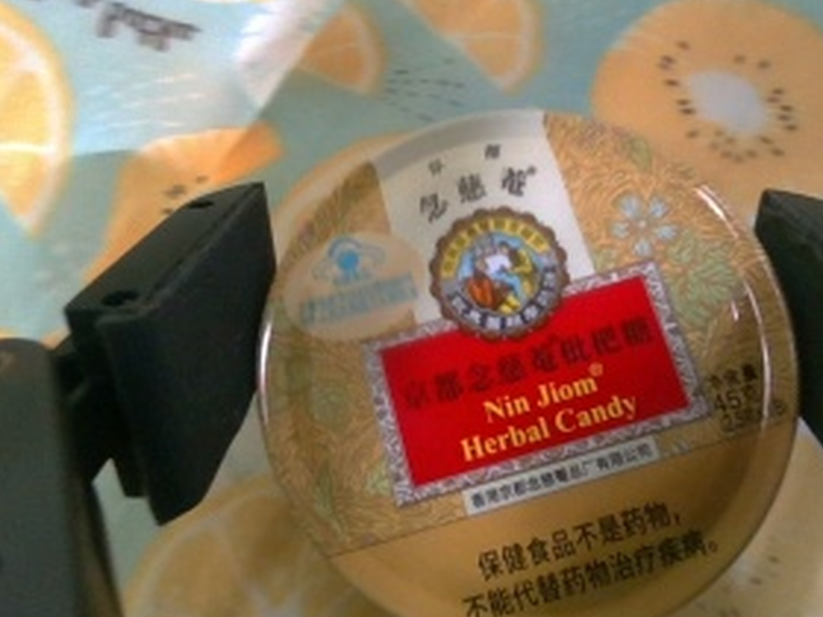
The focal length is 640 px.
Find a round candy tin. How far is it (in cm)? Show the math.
Pixel: (527, 386)
Endpoints: (263, 373), (795, 373)
Size in the image = 795 − 263 = 532 px
Actual size ≈ 6.1 cm
Distance = focal length × actual size ÷ size in the image = 640 × 6.1 ÷ 532 = 7.3 cm
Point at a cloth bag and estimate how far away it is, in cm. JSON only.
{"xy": [786, 95], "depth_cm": 11.8}
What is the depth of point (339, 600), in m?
0.099
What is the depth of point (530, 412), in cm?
7.2
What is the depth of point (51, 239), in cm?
12.4
